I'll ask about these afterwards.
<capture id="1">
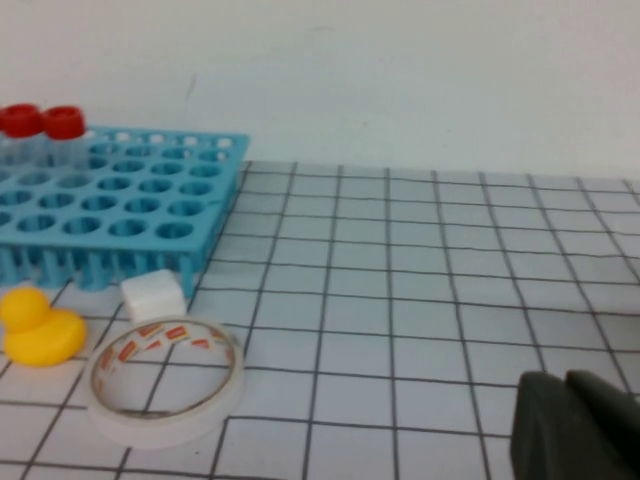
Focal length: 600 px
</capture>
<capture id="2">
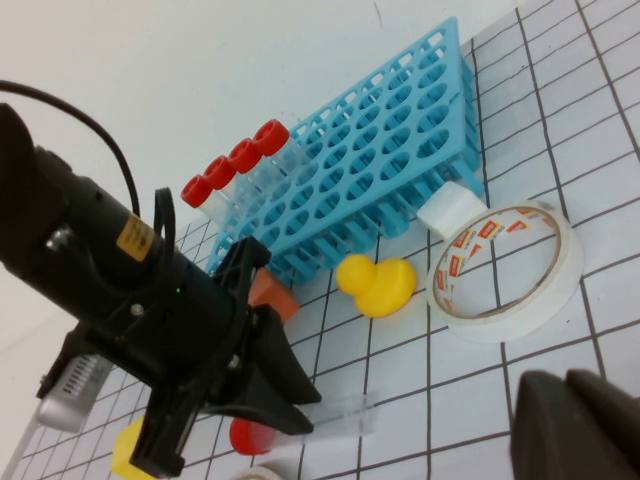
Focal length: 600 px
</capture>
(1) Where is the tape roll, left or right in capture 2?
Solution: right
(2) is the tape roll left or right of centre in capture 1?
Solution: left
